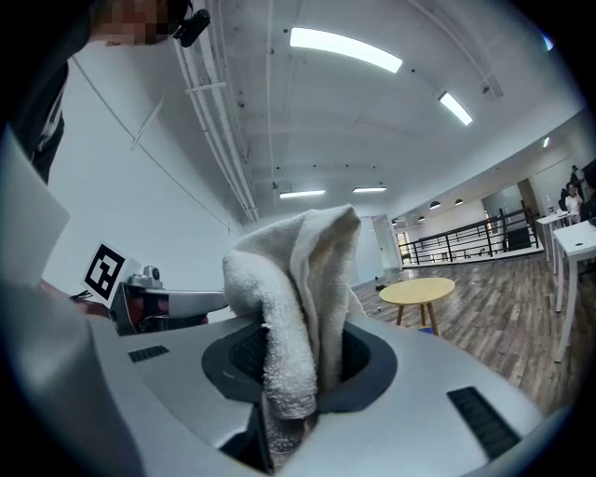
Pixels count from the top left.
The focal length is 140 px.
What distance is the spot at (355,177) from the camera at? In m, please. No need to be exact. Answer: 4.2
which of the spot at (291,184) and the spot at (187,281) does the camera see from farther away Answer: spot at (291,184)
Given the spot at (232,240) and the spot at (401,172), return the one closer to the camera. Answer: spot at (232,240)
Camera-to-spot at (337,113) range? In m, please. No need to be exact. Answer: 2.1
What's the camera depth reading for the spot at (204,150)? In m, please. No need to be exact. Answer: 1.8
